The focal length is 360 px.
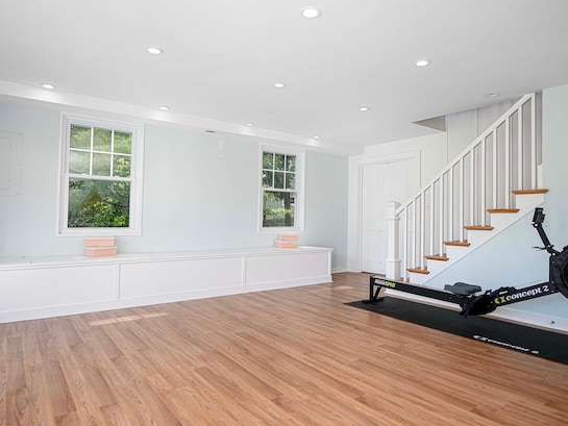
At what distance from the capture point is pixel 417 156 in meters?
6.45

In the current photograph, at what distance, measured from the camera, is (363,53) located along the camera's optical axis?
3.26 metres

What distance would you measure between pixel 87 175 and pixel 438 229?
5.44 meters

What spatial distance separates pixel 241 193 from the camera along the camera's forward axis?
20.6ft

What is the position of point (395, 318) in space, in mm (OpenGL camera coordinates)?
(1312, -1236, -4173)

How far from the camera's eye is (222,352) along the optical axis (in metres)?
3.10

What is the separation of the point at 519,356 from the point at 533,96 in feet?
9.56

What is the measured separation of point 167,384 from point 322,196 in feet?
17.5

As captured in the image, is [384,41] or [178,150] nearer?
[384,41]

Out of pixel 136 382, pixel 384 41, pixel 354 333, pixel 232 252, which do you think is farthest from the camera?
pixel 232 252

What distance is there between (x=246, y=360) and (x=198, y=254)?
2585 mm

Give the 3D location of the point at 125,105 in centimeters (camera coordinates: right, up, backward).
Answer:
(-207, 140, -487)

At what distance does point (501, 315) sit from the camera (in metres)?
4.20

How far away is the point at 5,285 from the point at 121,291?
3.75ft

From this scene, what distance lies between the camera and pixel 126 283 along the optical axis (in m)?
4.66

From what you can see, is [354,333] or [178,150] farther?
[178,150]

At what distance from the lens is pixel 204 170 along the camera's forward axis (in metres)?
5.90

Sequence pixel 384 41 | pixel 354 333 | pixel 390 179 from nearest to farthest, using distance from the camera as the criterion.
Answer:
pixel 384 41
pixel 354 333
pixel 390 179

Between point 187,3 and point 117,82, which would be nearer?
point 187,3

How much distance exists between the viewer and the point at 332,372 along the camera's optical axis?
8.78 ft

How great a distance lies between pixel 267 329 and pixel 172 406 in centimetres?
164

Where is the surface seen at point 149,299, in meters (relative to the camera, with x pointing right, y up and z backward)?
(-1.76, -1.14, -4.82)

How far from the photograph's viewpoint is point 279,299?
16.9 feet
